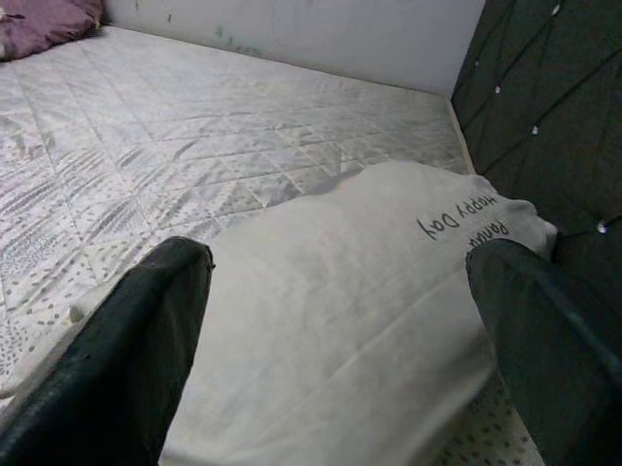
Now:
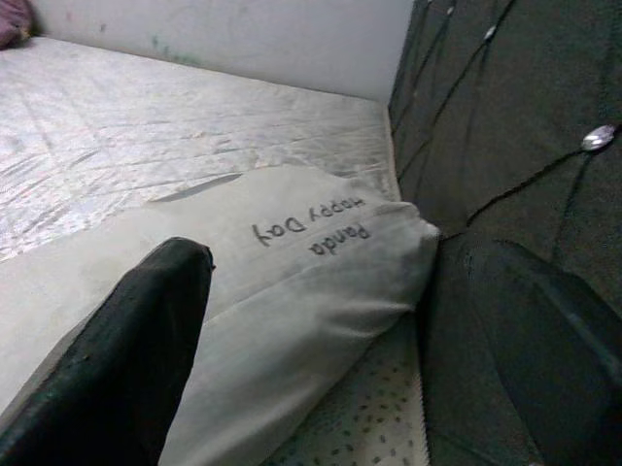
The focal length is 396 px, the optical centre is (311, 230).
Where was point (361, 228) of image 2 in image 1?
[500, 225]
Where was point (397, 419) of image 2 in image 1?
hidden
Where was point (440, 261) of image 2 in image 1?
[563, 257]
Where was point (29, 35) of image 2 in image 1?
[100, 24]
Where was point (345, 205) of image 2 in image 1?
[482, 202]
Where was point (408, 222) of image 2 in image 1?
[531, 220]
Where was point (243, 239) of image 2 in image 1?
[413, 233]
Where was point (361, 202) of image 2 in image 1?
[493, 200]
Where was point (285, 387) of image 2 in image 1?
[473, 367]
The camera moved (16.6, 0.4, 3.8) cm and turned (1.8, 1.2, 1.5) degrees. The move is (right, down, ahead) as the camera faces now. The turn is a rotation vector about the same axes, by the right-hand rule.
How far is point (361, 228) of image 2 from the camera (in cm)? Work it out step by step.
Same point in image 1: (500, 225)
Lens distortion: small
With the camera's turn undone = (500, 225) rotated by (-1.8, -1.2, -1.5) degrees = (490, 233)
Parallax in x = 490 - 361 = 129 px
Pixels from centre = 490 - 311 = 179 px
Depth = (focal length * move right - pixels from centre * move ahead) / parallax = (396 * 16.6 - 179 * 3.8) / 129 = (6573.6 - 680.2) / 129 = 5893.4 / 129 = 45.7 cm
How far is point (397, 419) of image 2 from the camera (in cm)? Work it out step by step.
Same point in image 1: hidden, so can't triangulate
Estimated depth ~ 43.2 cm
